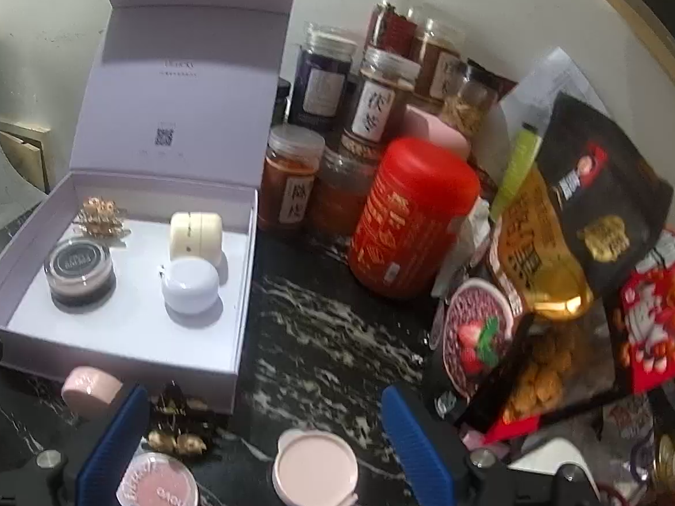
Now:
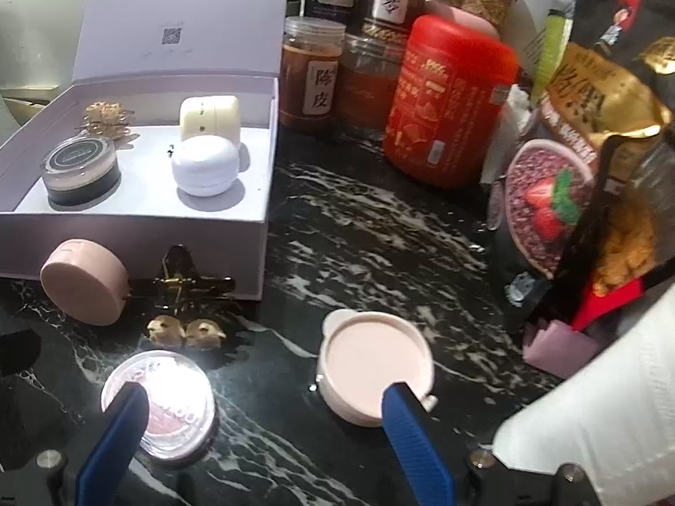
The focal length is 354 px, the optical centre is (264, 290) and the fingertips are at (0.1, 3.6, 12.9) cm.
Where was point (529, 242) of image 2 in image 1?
[455, 371]
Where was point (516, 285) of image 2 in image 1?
[442, 400]
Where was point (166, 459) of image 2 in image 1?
out of view
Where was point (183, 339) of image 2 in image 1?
[174, 448]
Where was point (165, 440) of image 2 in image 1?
out of view
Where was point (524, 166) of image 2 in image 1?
[464, 302]
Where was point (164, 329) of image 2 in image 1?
[161, 441]
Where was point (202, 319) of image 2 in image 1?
[189, 434]
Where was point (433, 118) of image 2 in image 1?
[392, 245]
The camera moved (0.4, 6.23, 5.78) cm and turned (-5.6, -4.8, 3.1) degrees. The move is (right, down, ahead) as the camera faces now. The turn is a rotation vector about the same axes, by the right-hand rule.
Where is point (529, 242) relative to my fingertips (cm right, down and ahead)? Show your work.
Same point in image 1: (455, 371)
Lens distortion: too large to triangulate
Estimated depth ~ 17.9 cm
Right of the camera ~ 17.0 cm
Down from the camera ~ -3.1 cm
Offset = (right, down, depth) - fingertips = (17.0, -3.1, 17.9) - (0.1, 3.6, 12.9) = (16.9, -6.7, 5.0) cm
Between the fingers? no
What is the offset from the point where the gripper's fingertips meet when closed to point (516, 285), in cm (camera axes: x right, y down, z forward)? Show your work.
Same point in image 1: (442, 400)
Lens distortion: too large to triangulate
Estimated depth ~ 19.7 cm
Right of the camera ~ 17.1 cm
Down from the camera ~ -0.3 cm
Offset = (right, down, depth) - fingertips = (17.1, -0.3, 19.7) - (0.1, 3.6, 12.9) = (17.0, -3.9, 6.8) cm
Between the fingers? no
